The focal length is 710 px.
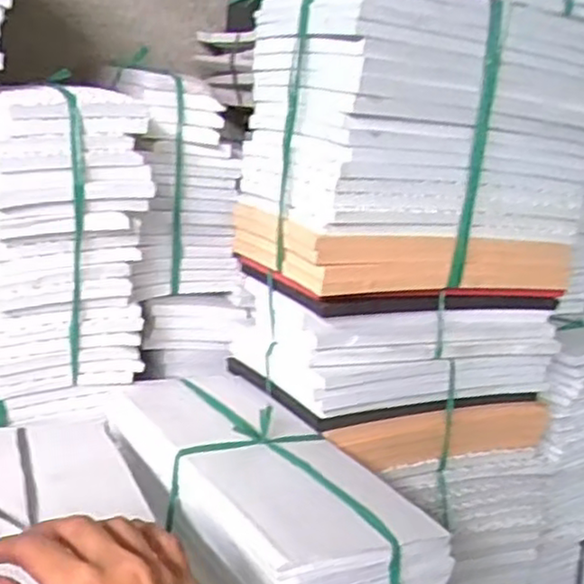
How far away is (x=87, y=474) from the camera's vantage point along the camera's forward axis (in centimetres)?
47.1

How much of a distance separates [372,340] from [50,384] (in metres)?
0.272

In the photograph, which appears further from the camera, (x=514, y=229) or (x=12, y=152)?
(x=514, y=229)

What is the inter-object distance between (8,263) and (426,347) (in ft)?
1.177

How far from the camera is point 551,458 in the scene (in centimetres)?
77.5

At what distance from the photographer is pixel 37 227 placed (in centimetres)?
53.9

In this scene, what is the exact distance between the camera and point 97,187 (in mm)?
555

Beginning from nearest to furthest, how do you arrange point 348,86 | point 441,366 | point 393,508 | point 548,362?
1. point 393,508
2. point 348,86
3. point 441,366
4. point 548,362

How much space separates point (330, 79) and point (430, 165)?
0.108 metres

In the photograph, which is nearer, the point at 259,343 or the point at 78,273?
the point at 78,273

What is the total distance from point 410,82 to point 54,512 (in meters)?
0.399

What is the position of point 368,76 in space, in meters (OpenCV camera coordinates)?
(0.056, -0.158, 0.535)

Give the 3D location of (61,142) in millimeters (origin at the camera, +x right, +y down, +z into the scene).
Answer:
(-173, -112, 534)

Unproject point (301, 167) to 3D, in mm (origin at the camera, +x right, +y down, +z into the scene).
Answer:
(7, -101, 587)

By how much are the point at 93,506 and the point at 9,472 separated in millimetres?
64

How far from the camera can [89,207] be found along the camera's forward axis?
1.822 ft

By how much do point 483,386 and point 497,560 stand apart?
0.252 metres

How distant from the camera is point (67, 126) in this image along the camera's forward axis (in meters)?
0.535

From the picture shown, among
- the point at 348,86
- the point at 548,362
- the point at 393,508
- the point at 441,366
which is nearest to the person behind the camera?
the point at 393,508

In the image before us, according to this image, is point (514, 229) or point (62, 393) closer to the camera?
point (62, 393)

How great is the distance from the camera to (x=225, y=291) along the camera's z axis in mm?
719

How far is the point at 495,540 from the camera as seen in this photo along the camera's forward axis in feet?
2.590

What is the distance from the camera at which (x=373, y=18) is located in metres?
0.521
